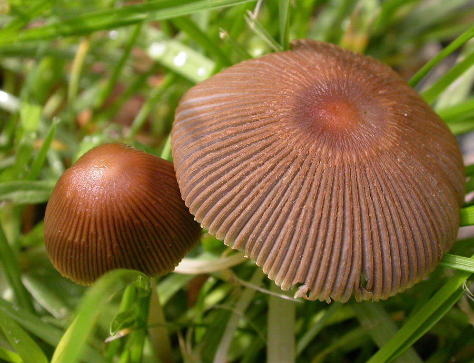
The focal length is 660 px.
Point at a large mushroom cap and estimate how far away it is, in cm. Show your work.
Position in the image: (321, 170)
Opposite edges: (180, 103), (454, 235)
Size in the image = √((454 - 180)² + (235 - 103)²) = 304 px
Physical size ≈ 2.5 cm
Distance = focal length × physical size / size in the image = 660 × 2.5 / 304 = 5.4 cm
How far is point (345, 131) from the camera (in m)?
0.06
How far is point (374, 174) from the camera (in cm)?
5.4
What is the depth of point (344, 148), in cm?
5.5
